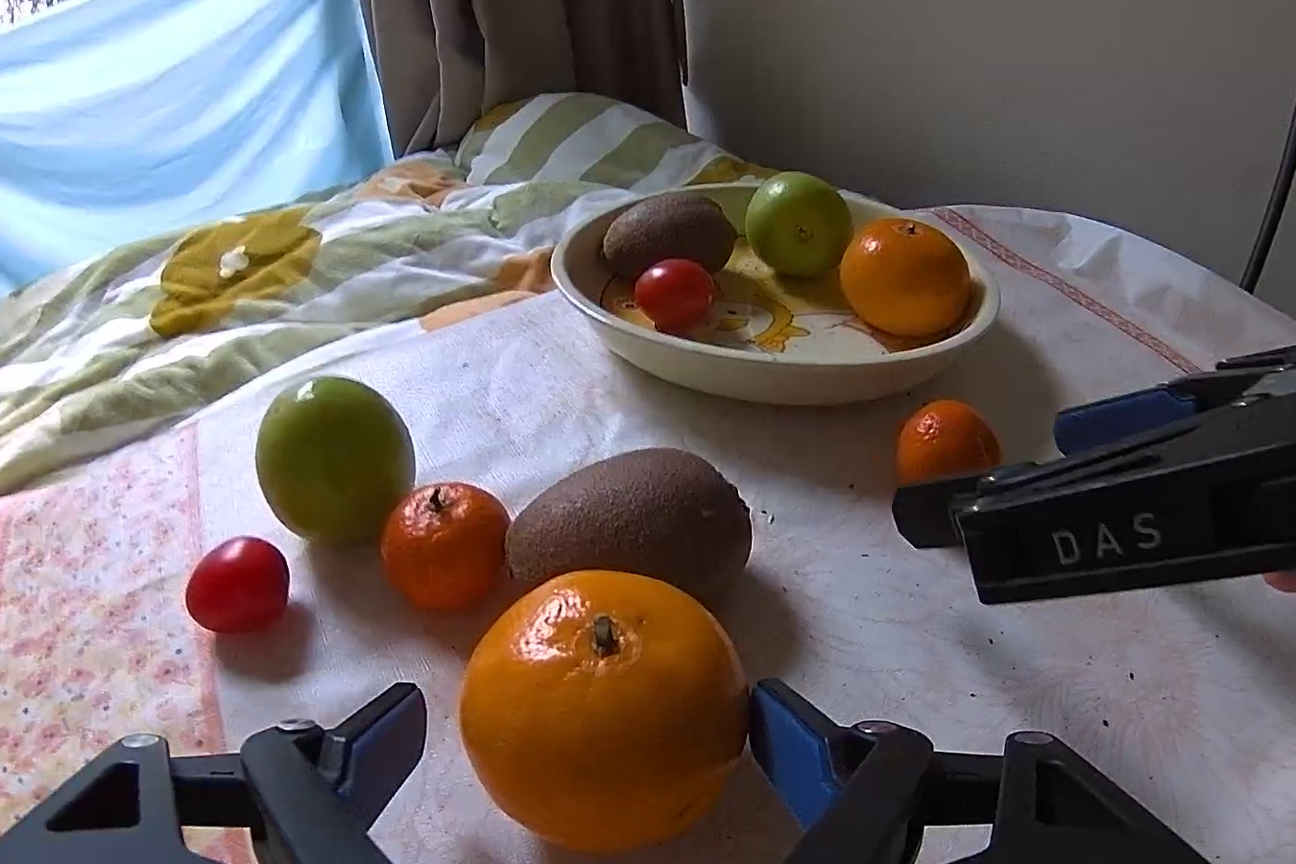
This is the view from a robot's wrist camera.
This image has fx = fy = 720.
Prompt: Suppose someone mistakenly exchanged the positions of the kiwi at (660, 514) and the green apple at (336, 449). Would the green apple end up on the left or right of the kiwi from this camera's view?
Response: Right

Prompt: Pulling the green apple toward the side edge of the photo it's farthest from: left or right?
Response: Right

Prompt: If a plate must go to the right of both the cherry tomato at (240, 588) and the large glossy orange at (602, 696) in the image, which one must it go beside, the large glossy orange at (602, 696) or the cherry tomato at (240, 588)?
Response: The large glossy orange

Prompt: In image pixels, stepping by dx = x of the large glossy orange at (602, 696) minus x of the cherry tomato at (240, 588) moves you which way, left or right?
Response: Right

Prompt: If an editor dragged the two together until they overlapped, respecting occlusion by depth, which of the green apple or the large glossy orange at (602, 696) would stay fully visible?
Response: The large glossy orange

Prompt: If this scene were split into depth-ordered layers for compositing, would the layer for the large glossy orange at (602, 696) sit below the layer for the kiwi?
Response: No

